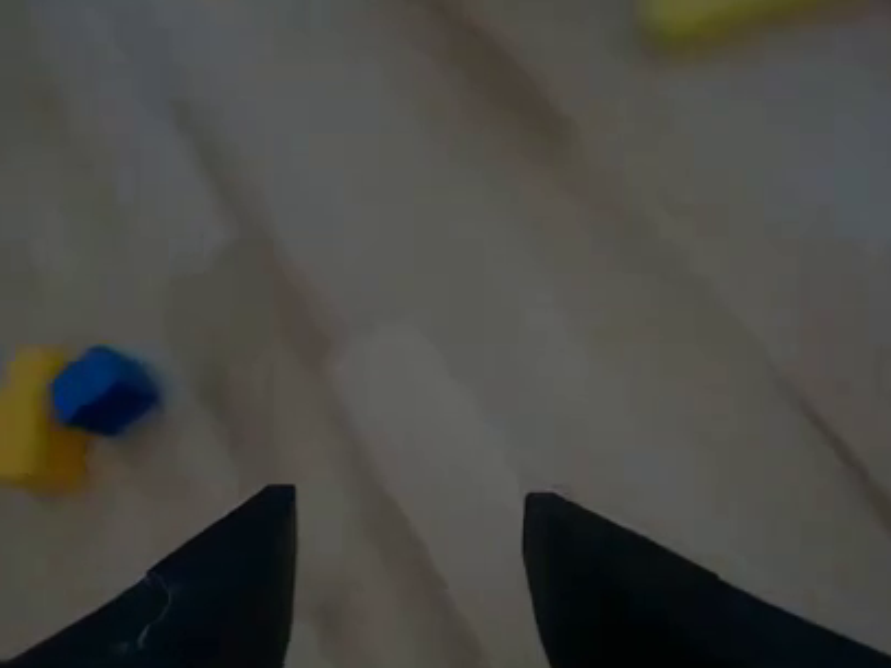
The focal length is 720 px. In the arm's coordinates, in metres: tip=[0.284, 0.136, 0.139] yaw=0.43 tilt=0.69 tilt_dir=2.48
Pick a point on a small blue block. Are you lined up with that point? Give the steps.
Small blue block: pixel (99, 388)
Going straight down, the gripper lands at: (539, 543)
Error right in the picture: about -0.164 m
Error up in the picture: about 0.061 m
Picture right, in the arm's axes = (cos(yaw), sin(yaw)) = (cos(0.43), sin(0.43)) = (0.909, 0.417)
Picture up, in the arm's axes = (-sin(yaw), cos(yaw)) = (-0.417, 0.909)
Move = error right * picture right + error up * picture up = -0.164 * (0.909, 0.417) + 0.061 * (-0.417, 0.909) = (-0.175, -0.013) m
Goal = tip + move = (0.284, 0.136) + (-0.175, -0.013) = (0.109, 0.123) m
Length of the move = sqrt((-0.175)^2 + (-0.013)^2) = 0.175 m
Lined up (within 0.02 m)? 0.175 >= 0.02, so no
